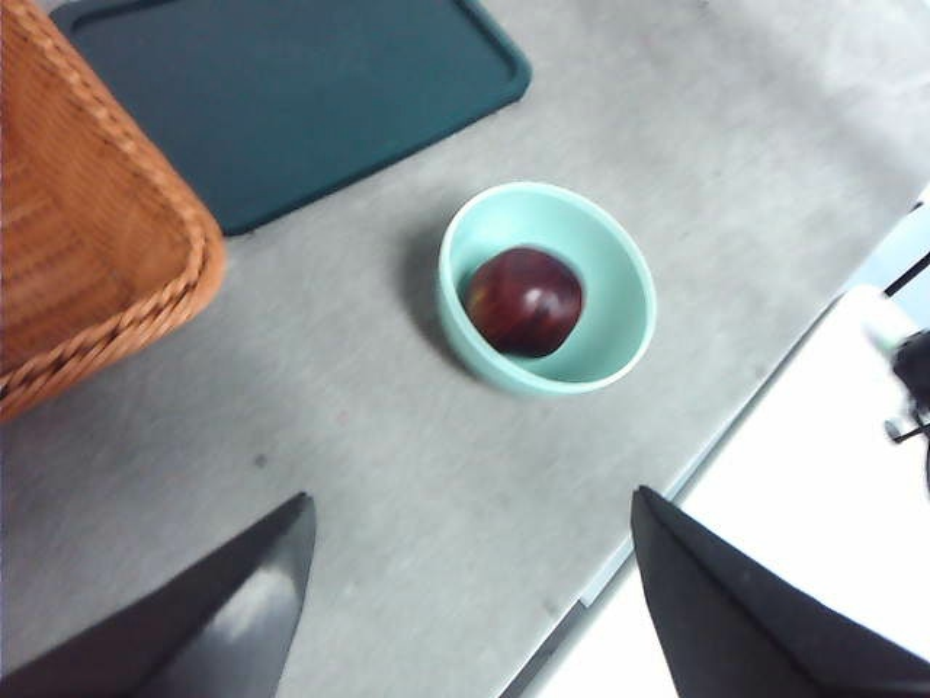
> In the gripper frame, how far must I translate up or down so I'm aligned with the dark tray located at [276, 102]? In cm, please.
Up 7.1 centimeters
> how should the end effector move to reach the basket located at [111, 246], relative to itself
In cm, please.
Left 16.8 centimeters, then up 0.9 centimeters, then forward 19.6 centimeters
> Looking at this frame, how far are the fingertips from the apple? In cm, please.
About 21.9 centimeters
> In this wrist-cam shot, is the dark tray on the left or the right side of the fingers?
Left
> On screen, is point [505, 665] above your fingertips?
No
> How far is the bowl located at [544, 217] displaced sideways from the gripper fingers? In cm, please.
Right 3.9 centimeters
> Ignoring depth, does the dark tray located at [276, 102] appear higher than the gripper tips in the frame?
Yes
